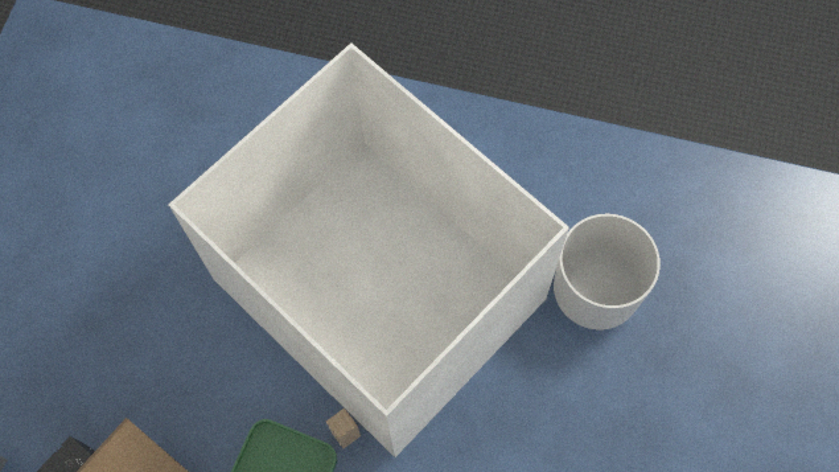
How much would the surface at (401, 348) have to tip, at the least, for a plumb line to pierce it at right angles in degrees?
0 degrees
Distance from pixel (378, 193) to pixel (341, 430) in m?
0.25 metres
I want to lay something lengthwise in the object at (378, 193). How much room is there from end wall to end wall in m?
0.24 metres
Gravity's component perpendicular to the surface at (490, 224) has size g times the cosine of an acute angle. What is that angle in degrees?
90 degrees
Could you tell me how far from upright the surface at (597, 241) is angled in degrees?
3 degrees
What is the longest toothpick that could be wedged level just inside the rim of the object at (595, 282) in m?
0.08 metres
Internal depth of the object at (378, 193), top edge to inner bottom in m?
0.18 metres
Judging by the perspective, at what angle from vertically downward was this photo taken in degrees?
21 degrees
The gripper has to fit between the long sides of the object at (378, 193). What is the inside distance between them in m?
0.20 metres
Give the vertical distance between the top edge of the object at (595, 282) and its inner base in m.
0.08 metres
